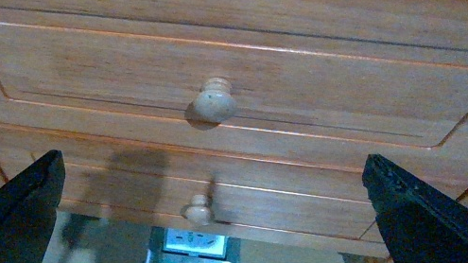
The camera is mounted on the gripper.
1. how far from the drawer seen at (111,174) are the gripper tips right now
About 22.3 centimetres
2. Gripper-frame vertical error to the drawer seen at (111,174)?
Down: 14.7 centimetres
